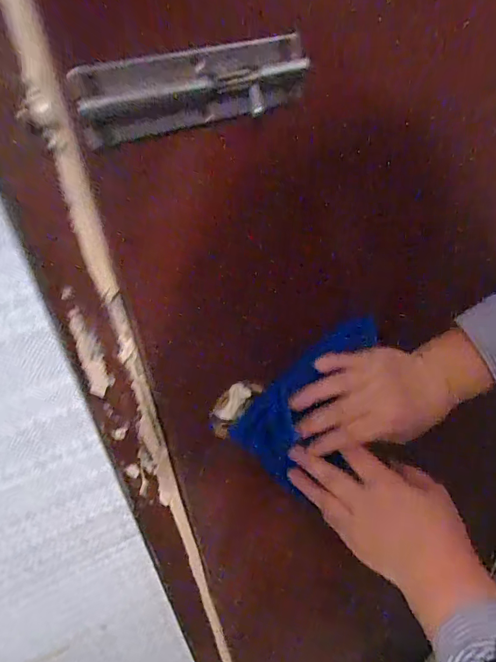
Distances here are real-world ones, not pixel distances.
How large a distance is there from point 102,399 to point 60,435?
1.44 inches

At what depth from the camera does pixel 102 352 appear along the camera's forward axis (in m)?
0.28

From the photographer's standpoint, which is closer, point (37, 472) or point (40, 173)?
point (40, 173)

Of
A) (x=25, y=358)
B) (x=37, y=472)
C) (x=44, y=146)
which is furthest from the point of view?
(x=37, y=472)

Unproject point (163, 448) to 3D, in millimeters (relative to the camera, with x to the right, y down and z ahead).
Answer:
(-69, 95, 340)

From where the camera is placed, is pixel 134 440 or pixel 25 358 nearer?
pixel 25 358

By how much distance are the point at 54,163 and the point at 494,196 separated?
0.52m

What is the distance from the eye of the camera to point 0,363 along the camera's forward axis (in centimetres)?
23.1

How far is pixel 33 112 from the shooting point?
20.0cm

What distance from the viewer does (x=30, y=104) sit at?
0.653 ft

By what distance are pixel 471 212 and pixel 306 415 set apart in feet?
1.30

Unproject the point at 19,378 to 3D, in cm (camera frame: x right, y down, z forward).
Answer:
(-13.1, 2.7, 24.0)

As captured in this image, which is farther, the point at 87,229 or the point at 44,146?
the point at 87,229

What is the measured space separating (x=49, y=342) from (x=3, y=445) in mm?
74

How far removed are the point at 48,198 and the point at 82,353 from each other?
0.10 m

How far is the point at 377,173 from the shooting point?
1.619 ft

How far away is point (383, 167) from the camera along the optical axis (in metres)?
0.48

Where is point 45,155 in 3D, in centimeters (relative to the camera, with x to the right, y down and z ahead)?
(-10.3, -8.9, 21.3)

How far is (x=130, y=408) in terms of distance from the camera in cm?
30.8

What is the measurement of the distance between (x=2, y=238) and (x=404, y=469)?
0.33 metres

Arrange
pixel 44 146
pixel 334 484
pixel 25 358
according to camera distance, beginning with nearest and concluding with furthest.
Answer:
pixel 44 146 < pixel 25 358 < pixel 334 484

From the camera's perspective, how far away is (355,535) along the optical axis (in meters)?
0.34

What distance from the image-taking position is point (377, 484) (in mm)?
340
